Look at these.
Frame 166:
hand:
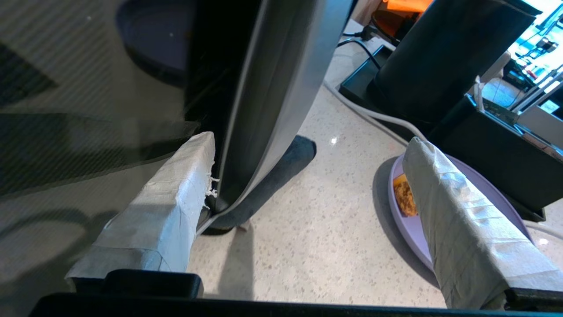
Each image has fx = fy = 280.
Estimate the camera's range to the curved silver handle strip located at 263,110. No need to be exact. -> Roughly 5 inches from the viewpoint.
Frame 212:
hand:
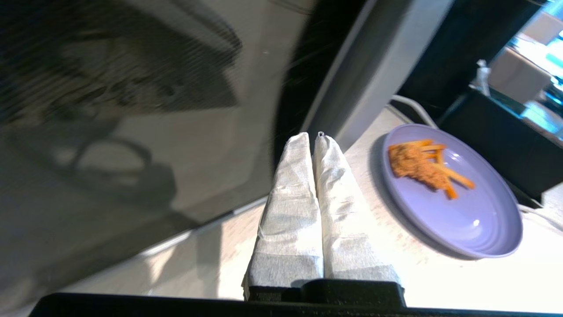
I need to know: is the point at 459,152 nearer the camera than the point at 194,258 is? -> no
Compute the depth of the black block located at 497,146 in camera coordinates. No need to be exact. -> Roughly 16 inches.
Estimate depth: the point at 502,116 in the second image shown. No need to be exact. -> Roughly 16 inches from the viewpoint.
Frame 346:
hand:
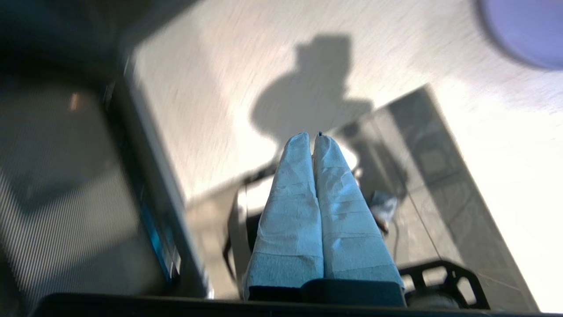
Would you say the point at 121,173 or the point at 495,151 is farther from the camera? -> I think the point at 121,173.
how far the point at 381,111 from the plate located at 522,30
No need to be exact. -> Approximately 7 inches.
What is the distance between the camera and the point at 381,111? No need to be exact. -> Close to 15 inches.
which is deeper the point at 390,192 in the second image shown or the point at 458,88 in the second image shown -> The point at 458,88 in the second image shown is more distant.
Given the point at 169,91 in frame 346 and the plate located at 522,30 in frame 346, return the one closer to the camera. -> The plate located at 522,30 in frame 346 is the nearer one.
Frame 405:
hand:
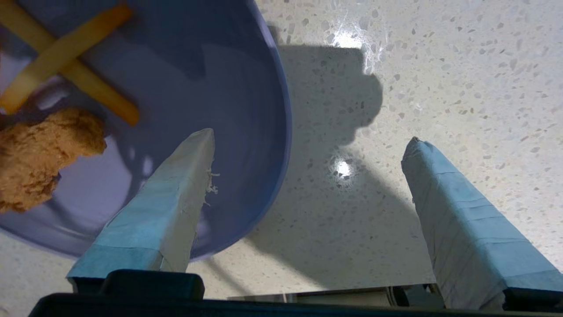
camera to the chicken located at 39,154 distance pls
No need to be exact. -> It's roughly 5 inches from the lens.
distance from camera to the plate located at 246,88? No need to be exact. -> The camera is 6 inches from the plate located at 246,88.
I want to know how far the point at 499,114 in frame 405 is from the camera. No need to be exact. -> Somewhere near 6 inches.
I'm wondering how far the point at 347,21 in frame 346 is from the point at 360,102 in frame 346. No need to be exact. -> The distance is about 4 inches.
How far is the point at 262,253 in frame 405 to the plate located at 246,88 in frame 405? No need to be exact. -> Estimated: 5 inches.
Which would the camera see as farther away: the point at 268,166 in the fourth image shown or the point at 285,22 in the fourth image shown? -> The point at 268,166 in the fourth image shown, I'd say.
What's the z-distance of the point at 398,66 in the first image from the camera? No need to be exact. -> I'd say 17 inches.
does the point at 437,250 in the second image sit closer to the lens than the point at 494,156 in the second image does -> yes
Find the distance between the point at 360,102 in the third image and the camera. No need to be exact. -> The point at 360,102 in the third image sits about 15 inches away.
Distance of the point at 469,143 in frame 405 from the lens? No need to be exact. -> 6 inches.
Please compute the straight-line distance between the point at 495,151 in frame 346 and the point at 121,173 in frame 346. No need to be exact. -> About 21 inches apart.
